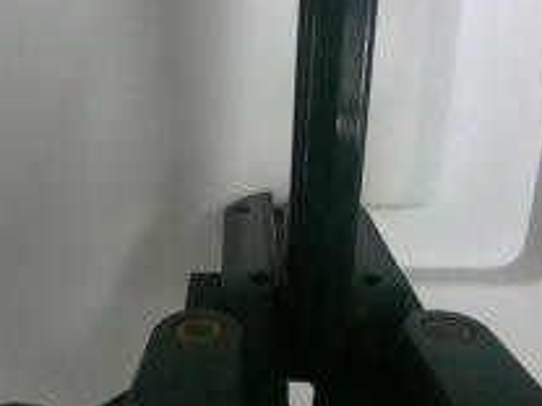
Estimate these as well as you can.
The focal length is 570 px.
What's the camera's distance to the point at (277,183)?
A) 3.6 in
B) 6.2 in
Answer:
B
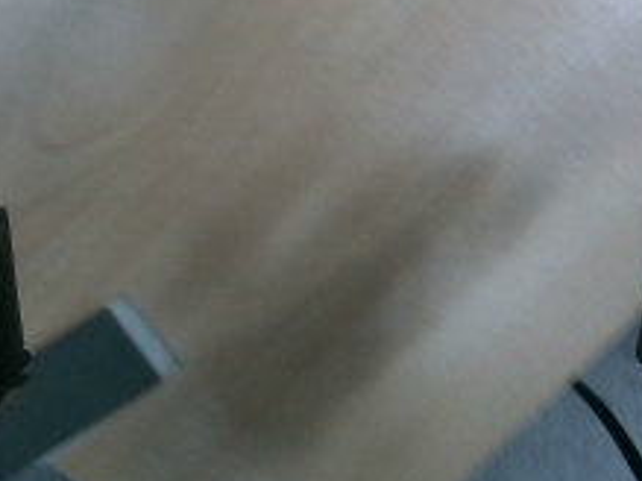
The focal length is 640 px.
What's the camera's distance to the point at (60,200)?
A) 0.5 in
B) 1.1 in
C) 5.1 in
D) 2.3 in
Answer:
C
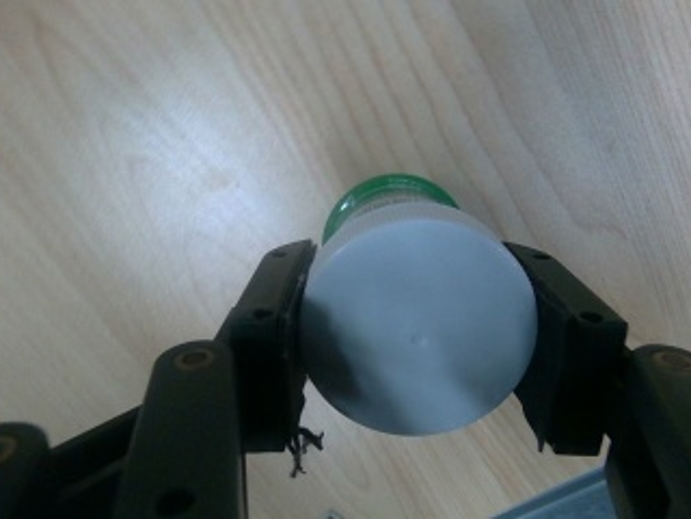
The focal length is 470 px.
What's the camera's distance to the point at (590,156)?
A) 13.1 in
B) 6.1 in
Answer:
B
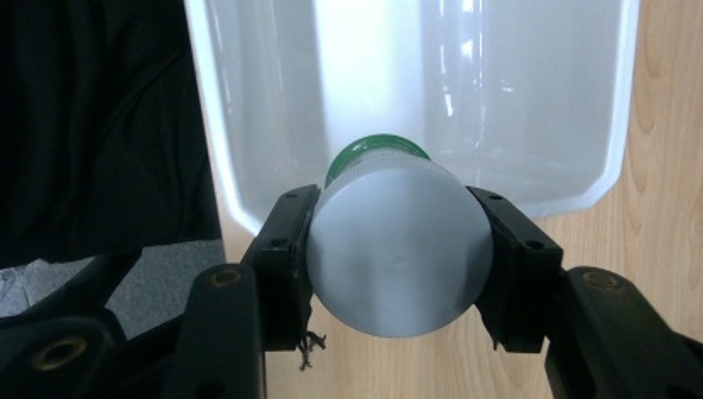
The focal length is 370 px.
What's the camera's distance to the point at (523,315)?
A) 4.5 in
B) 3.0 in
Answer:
B
